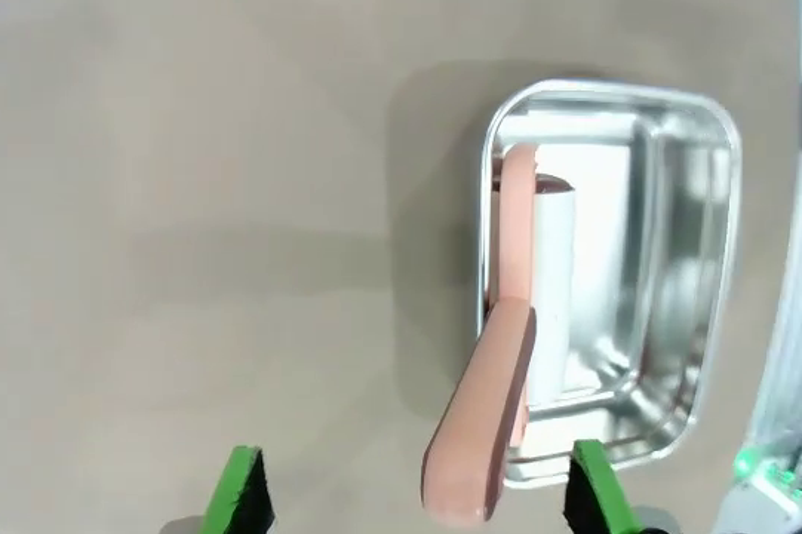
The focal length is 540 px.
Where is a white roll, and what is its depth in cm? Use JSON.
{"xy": [553, 224], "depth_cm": 21.5}
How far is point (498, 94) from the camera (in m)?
0.239
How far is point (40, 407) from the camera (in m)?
0.249
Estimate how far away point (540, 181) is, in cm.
23.0
